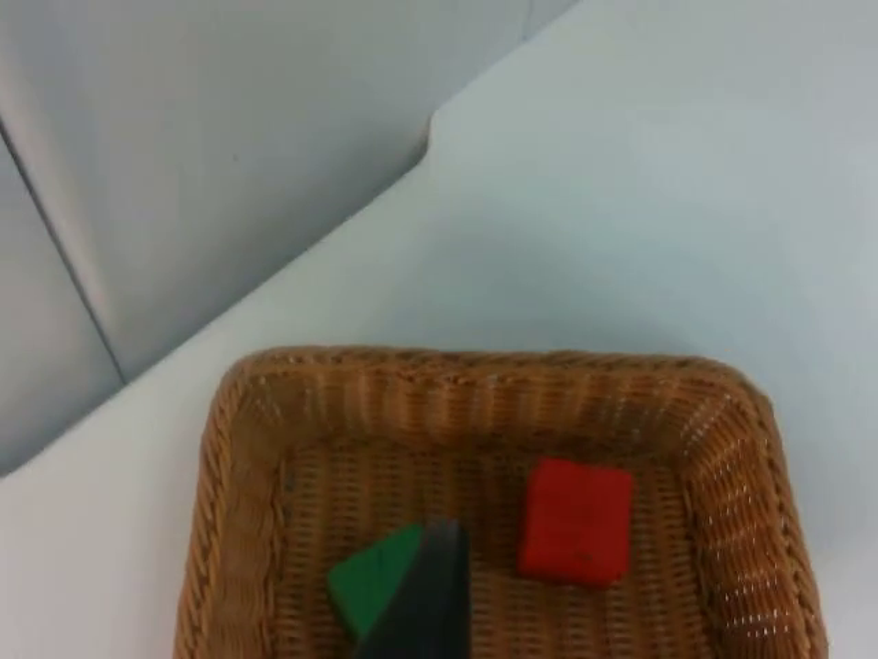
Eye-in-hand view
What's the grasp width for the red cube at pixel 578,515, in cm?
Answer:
5.0
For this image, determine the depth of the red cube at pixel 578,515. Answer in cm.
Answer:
41.3
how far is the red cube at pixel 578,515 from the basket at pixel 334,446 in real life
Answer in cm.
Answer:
14.5
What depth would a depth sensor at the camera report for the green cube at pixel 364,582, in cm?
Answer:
38.9
